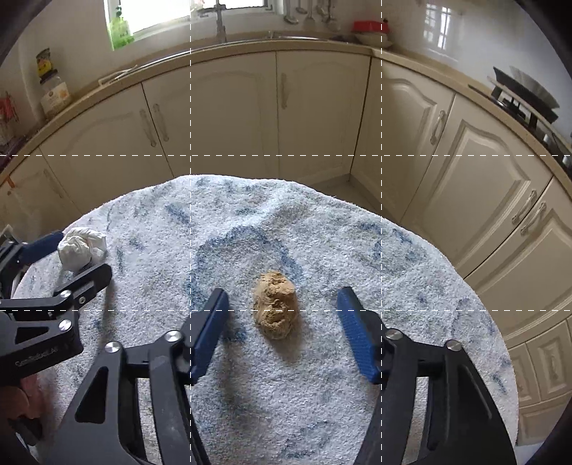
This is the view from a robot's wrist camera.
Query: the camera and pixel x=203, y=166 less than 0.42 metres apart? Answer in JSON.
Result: {"value": false}
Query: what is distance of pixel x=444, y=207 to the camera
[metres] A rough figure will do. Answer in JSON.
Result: {"value_m": 0.69}
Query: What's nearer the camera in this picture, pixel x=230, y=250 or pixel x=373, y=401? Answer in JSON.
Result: {"value": "pixel x=373, y=401"}
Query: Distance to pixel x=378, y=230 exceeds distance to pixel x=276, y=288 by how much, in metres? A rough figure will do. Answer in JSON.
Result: {"value_m": 0.04}
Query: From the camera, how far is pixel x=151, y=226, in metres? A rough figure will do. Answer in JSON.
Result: {"value_m": 0.16}
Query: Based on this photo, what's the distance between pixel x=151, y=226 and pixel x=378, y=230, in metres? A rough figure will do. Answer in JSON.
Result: {"value_m": 0.18}
